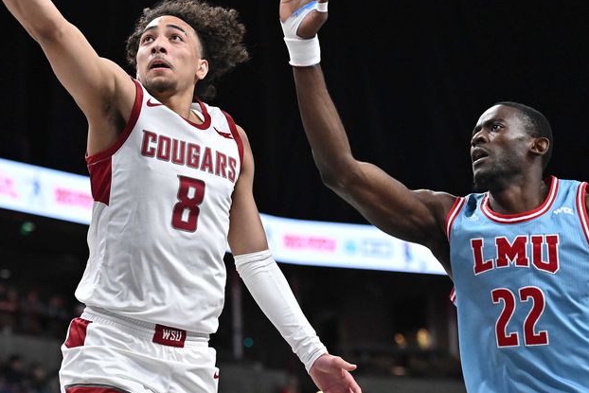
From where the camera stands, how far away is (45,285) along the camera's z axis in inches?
1287

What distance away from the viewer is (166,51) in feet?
17.7

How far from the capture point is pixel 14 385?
21784mm

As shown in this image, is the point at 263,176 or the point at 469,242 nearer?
the point at 469,242

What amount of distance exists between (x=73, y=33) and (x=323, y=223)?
26.4 meters

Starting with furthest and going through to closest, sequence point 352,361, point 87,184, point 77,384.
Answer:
point 352,361 → point 87,184 → point 77,384

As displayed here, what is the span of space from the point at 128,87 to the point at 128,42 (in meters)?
0.95

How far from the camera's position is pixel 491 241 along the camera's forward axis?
20.1 feet

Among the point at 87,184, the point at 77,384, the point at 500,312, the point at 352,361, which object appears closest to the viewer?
the point at 77,384

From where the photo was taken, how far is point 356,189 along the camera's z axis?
6244 millimetres

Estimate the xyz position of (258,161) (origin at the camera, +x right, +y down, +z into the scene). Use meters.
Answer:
(-0.74, -0.74, 30.54)

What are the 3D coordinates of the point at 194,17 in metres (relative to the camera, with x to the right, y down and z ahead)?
(-0.38, -0.69, 5.58)

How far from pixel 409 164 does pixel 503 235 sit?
2577 cm

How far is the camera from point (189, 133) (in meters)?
5.28

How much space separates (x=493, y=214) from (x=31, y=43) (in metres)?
24.1

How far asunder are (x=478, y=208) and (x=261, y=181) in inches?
954

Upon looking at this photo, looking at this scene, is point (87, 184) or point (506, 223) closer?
point (506, 223)

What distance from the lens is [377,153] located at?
3150 centimetres

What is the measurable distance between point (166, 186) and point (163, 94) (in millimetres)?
419

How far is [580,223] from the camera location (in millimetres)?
6128

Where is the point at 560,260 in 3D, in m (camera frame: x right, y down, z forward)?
(1.08, 0.26, 6.04)

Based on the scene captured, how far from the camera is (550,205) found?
20.3ft

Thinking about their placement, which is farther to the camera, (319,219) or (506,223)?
(319,219)
